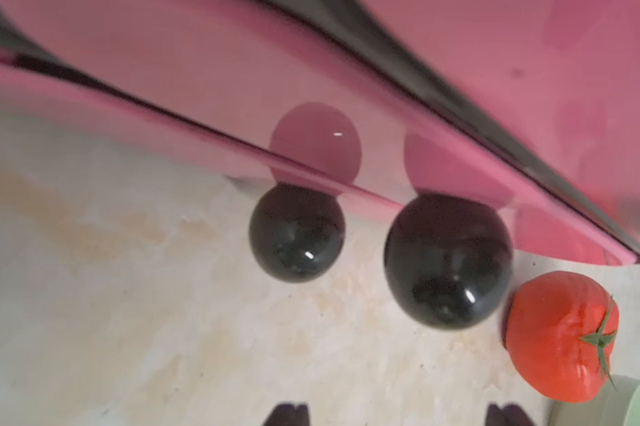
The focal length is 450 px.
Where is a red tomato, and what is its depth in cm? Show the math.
Position in the image: (561, 335)
Edge pixels: (507, 327), (612, 344)
Size in the image = √((612 − 507)² + (344 − 327)²) = 106 px
Physical size ≈ 6.5 cm
Distance = focal length × physical size / size in the image = 450 × 6.5 / 106 = 27.6 cm
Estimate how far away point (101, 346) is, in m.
0.14
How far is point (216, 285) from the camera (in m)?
0.17
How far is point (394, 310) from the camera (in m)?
0.24
